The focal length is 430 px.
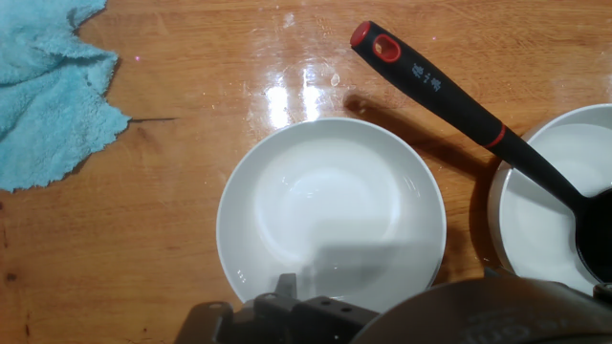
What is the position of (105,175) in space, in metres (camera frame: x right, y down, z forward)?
(-0.203, 0.002, 0.428)

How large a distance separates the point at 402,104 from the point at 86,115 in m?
0.31

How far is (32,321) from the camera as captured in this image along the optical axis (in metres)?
0.43

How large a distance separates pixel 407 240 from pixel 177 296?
23.2 centimetres

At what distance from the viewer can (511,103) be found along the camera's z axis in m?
0.42

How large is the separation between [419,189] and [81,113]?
325 mm

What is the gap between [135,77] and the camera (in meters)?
0.43

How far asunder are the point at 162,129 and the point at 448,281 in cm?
32.0

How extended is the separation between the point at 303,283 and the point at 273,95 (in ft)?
0.61

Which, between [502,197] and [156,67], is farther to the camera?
[156,67]

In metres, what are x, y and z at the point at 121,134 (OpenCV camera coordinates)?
(-0.187, -0.039, 0.427)

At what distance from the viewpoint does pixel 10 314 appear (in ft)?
1.41

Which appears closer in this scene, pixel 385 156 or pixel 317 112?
pixel 385 156

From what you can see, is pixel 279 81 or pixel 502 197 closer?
pixel 502 197

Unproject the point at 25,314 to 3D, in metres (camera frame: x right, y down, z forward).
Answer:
(-0.286, 0.141, 0.431)

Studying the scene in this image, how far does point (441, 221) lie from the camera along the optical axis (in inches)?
13.64

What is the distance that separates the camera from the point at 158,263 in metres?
0.43

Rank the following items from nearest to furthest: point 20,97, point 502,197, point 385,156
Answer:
point 502,197 < point 385,156 < point 20,97

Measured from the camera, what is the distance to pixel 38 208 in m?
0.43

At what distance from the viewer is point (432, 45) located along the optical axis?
424 mm

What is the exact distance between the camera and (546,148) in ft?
1.31

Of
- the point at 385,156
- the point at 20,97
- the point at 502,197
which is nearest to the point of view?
the point at 502,197

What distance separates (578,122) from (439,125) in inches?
4.61
